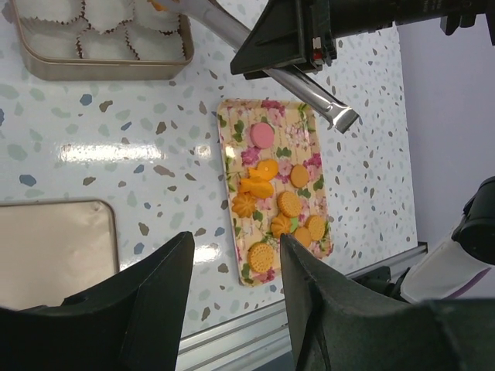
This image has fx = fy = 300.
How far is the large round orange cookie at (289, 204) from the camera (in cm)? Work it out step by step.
Actual size ≈ 4.7 cm
Edges: (283, 192), (295, 216)
Size in the image = √((295 - 283)² + (216 - 192)²) = 27 px
Distance from the camera = focal length × actual size / size in the image = 300 × 4.7 / 27 = 52.2 cm
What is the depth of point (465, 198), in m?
0.74
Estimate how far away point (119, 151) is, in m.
0.38
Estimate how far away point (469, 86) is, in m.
0.71
